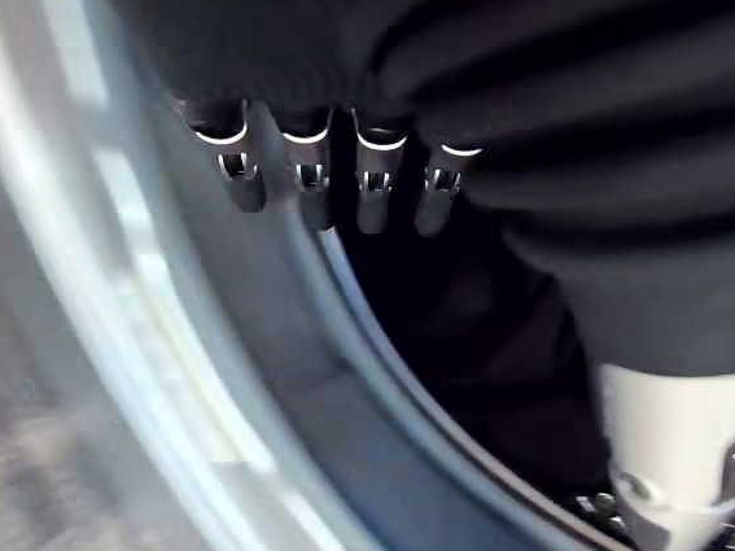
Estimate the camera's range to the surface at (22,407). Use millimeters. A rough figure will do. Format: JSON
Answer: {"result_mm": 119}
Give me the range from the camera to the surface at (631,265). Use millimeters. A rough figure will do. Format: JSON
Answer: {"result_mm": 67}
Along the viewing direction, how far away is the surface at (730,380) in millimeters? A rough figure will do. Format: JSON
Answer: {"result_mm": 81}
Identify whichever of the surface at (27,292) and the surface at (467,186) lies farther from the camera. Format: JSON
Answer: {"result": "surface at (27,292)"}
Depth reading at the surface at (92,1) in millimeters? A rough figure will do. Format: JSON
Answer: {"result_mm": 94}
